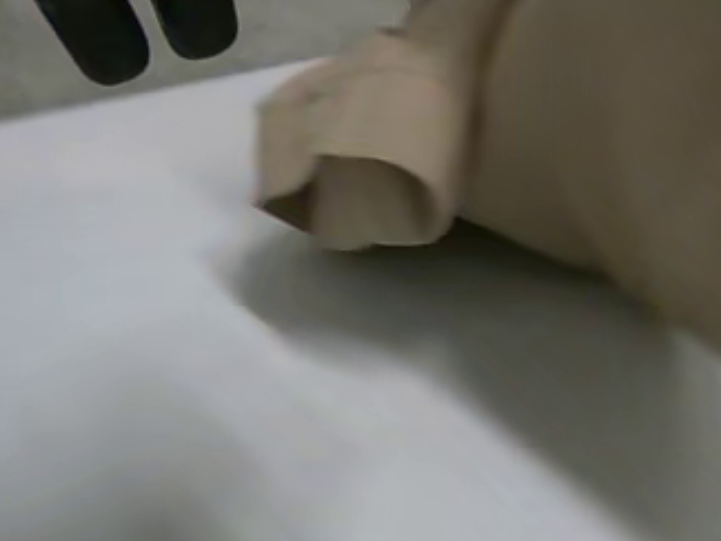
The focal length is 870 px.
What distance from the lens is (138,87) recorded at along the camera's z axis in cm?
65.8

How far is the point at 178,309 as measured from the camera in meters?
0.346

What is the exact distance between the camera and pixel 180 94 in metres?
0.648

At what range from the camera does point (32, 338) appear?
33.3cm

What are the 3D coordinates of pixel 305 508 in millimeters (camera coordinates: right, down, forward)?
(-15, 66, 244)

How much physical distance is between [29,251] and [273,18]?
361mm

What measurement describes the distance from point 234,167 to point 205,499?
0.273 metres

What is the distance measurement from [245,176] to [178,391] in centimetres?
20.0

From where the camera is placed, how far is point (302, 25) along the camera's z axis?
0.716m

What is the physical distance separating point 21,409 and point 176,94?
15.61 inches

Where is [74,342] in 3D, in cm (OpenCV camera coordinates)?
(-10.4, 2.6, 32.9)

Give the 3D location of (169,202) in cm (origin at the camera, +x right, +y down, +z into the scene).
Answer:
(-9.4, -3.4, 44.7)

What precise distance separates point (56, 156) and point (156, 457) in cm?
31.3

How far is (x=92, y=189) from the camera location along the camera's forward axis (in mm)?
473

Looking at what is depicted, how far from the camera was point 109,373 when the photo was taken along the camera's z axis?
30.9 centimetres

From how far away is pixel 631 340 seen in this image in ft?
1.026

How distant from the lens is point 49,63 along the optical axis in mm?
614
